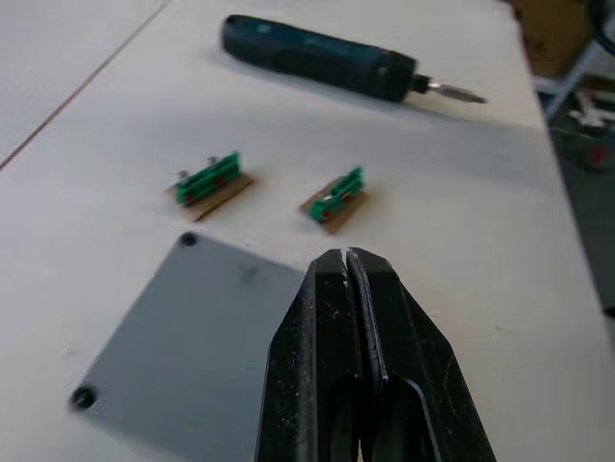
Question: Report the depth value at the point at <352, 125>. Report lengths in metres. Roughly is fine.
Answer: Around 0.31 m.

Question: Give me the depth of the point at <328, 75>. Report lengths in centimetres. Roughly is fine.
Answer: Around 32 cm.

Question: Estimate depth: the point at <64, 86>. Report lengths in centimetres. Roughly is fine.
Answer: Around 28 cm.

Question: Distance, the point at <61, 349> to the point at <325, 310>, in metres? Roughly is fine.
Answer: Around 0.16 m.

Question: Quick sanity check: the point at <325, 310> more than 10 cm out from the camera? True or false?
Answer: False.

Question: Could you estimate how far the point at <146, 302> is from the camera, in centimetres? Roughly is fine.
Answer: Around 14 cm.

